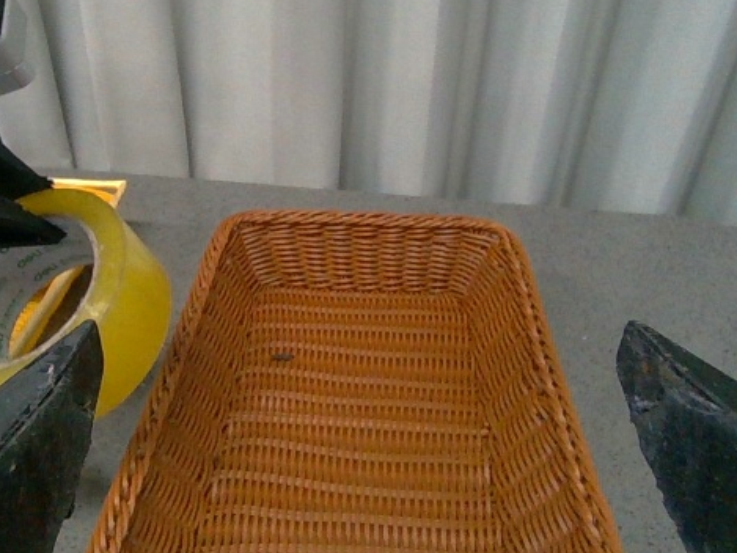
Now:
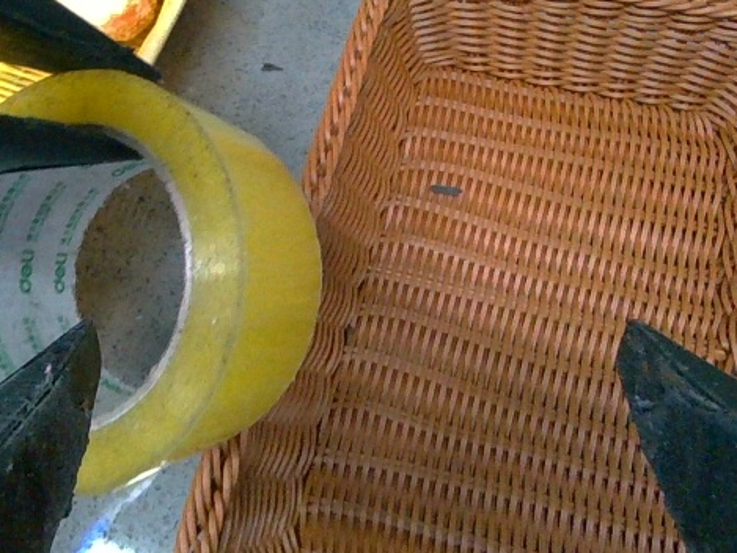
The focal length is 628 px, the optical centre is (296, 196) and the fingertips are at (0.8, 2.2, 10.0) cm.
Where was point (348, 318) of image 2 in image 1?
[215, 450]
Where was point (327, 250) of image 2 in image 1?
[194, 388]
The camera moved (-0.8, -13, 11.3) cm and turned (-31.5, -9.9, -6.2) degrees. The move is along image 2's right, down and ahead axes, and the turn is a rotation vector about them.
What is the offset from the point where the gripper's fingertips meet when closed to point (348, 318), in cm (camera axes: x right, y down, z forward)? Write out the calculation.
Same point in image 1: (215, 450)
Lens distortion: small
Without the rotation = (215, 450) rotated by (31.5, 9.9, 6.2) degrees = (321, 87)
Parallax in y = 87 - 318 = -231 px
Pixels from centre = 87 - 196 = -109 px
Depth = (focal length * move down - pixels from centre * move ahead) / parallax = (628 * (-13) - (-109) * 11.3) / (-231) = (-8164 - (-1231.7)) / (-231) = -6932.3 / (-231) = 30.0 cm
Right of the camera = (x - centre x) * depth / focal length = (348 - 296) * 30.0 / 628 = 2.5 cm
Down from the camera = (y - centre y) * depth / focal length = (318 - 196) * 30.0 / 628 = 5.8 cm
From the fingertips = (right, down, depth) - fingertips = (2.5, 5.8, 30.0) - (0.8, 2.2, 10.0) = (1.7, 3.6, 20.0) cm
Between the fingers? no
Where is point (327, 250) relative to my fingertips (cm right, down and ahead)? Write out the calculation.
Same point in image 1: (194, 388)
Lens distortion: small
Without the rotation = (194, 388) rotated by (31.5, 9.9, 6.2) degrees = (306, 27)
Parallax in y = 27 - 250 = -223 px
Pixels from centre = 27 - 196 = -169 px
Depth = (focal length * move down - pixels from centre * move ahead) / parallax = (628 * (-13) - (-169) * 11.3) / (-223) = (-8164 - (-1909.7)) / (-223) = -6254.3 / (-223) = 28.0 cm
Right of the camera = (x - centre x) * depth / focal length = (327 - 296) * 28.0 / 628 = 1.4 cm
Down from the camera = (y - centre y) * depth / focal length = (250 - 196) * 28.0 / 628 = 2.4 cm
From the fingertips = (right, down, depth) - fingertips = (1.4, 2.4, 28.0) - (0.8, 2.2, 10.0) = (0.6, 0.2, 18.0) cm
Between the fingers? no
